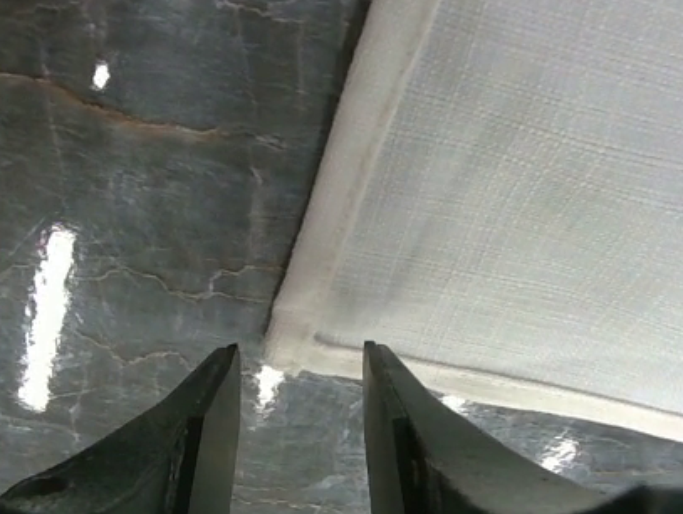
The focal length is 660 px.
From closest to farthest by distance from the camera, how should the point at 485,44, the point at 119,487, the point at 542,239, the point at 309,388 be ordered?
the point at 119,487
the point at 485,44
the point at 542,239
the point at 309,388

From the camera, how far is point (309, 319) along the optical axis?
0.16m

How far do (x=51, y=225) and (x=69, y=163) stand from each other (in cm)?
1.7

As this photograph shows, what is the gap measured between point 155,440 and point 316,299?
68 mm

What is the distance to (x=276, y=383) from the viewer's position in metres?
0.17

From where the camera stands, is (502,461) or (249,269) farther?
(249,269)

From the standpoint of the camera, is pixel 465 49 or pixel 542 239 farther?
pixel 542 239

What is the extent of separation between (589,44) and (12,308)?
13.7 cm

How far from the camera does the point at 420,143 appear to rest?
0.13 m

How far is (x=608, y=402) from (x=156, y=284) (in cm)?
12.2

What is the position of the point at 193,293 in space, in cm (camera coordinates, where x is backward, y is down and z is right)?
(-15.2, 0.8, -3.5)

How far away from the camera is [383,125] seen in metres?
0.13

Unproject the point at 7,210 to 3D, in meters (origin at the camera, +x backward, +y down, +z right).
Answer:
(-0.137, -0.010, -0.071)

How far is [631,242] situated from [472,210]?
0.121 feet

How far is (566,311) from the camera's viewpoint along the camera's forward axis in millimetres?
159

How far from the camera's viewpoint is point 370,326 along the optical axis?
6.30 inches

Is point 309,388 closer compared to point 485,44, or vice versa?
point 485,44

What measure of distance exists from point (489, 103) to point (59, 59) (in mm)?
80

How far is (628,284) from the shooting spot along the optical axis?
15.4 cm

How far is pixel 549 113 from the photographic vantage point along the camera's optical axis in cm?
12.8

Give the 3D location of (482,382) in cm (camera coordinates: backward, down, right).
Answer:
(-17.1, 3.2, 3.6)

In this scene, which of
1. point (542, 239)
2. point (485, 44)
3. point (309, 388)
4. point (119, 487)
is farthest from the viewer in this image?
point (309, 388)

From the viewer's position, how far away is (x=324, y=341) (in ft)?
0.53
